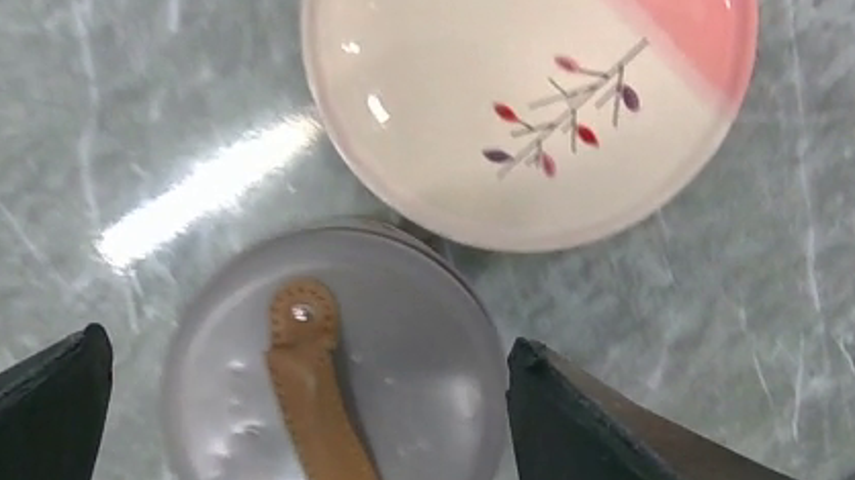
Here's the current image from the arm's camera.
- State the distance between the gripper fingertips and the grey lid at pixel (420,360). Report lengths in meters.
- About 0.091 m
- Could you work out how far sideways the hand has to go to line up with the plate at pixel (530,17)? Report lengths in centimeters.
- Right: 9.2 cm
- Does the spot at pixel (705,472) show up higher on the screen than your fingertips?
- No
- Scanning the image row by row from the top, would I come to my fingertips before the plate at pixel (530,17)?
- No
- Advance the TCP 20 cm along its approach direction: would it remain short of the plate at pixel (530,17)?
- Yes
